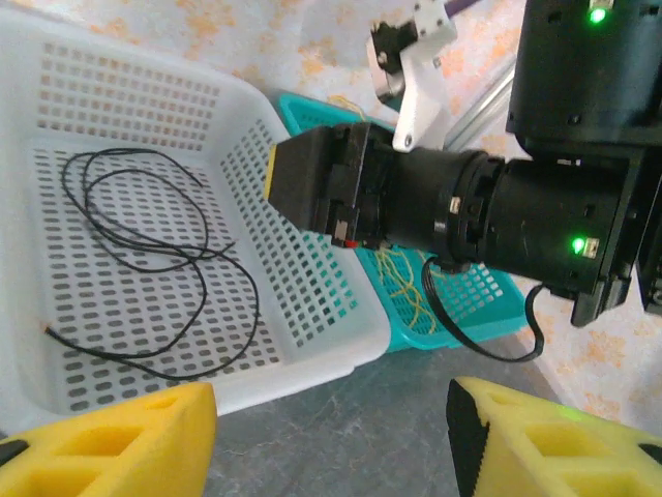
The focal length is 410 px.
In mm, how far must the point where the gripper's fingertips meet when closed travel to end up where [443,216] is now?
127

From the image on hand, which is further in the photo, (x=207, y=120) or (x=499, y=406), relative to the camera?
(x=207, y=120)

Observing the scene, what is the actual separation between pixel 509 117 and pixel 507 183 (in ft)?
0.09

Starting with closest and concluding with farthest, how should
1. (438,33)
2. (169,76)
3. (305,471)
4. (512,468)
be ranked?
1. (512,468)
2. (438,33)
3. (305,471)
4. (169,76)

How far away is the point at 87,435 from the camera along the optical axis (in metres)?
0.07

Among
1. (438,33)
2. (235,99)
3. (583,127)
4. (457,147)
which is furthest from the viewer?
(457,147)

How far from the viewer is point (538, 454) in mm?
60

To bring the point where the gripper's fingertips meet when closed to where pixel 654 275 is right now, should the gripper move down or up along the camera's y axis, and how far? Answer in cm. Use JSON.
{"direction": "up", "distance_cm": 2.5}

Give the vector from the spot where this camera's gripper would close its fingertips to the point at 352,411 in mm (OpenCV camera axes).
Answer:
(24, 123, 301)

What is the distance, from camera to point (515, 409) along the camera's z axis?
7.3 cm

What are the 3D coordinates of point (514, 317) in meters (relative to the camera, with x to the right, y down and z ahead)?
(0.235, 0.084, 0.505)

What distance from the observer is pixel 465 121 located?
2.332ft

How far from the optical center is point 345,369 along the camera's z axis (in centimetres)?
28.4

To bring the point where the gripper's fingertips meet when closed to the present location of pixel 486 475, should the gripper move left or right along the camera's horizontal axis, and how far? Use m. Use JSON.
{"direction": "right", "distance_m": 0.027}

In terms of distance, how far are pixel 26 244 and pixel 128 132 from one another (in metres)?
0.18

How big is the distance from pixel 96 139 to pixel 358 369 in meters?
0.36

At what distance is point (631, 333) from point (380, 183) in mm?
549

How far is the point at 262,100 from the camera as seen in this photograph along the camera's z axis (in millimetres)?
459

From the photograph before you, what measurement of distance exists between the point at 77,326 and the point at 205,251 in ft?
0.44

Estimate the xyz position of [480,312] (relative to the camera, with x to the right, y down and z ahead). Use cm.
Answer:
(20.4, 8.3, 53.6)

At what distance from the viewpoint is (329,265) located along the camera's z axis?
1.229 feet

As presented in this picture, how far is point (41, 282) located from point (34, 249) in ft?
0.10

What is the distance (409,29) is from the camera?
8.18 inches

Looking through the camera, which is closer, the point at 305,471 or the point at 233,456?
the point at 233,456

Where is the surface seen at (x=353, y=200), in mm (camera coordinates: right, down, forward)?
(14, -24, 202)

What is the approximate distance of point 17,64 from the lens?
1.089 ft

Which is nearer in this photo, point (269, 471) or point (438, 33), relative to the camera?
point (438, 33)
